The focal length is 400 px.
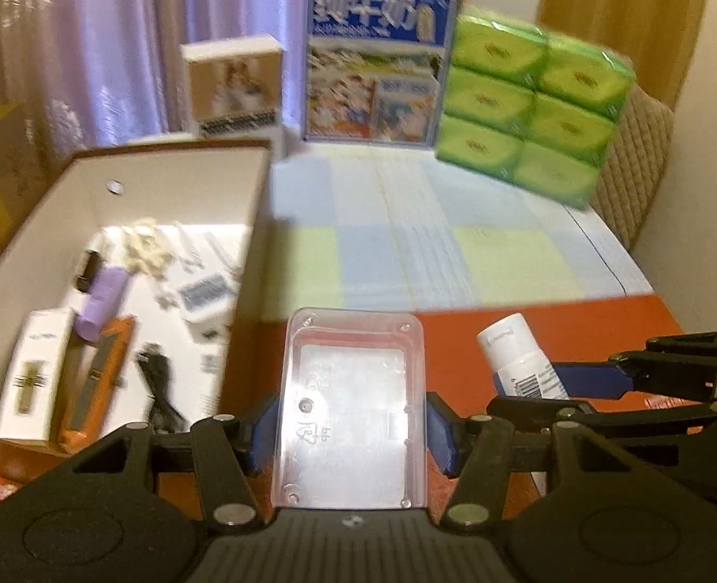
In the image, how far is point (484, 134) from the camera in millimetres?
561

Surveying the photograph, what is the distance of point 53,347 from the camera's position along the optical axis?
276 mm

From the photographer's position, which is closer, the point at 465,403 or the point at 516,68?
the point at 465,403

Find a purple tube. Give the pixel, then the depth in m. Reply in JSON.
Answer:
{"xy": [103, 303], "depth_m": 0.332}

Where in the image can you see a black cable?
(159, 381)

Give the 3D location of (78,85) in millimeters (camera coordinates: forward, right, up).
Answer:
(1126, -1098, 824)

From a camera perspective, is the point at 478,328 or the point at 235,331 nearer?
the point at 235,331

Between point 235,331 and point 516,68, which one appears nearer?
point 235,331

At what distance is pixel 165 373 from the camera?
1.026 ft

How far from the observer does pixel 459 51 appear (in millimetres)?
484

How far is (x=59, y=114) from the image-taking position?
3.850ft

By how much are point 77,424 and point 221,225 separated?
0.950ft

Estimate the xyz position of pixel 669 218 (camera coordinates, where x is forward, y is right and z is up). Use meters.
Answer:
(0.810, 0.828, 0.201)

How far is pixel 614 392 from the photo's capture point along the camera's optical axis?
16.6 cm

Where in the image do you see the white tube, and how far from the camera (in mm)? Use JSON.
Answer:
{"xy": [517, 354], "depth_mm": 189}

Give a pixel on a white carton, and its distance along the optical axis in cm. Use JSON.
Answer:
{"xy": [33, 376], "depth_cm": 25.3}

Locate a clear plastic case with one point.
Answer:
(351, 408)

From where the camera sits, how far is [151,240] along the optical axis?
0.40 meters

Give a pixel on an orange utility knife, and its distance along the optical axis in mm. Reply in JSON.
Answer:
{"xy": [92, 386], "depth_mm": 279}

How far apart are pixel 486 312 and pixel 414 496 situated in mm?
310

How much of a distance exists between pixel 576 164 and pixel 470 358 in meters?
0.38

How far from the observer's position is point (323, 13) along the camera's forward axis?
0.48 metres

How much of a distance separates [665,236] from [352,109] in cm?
87.9
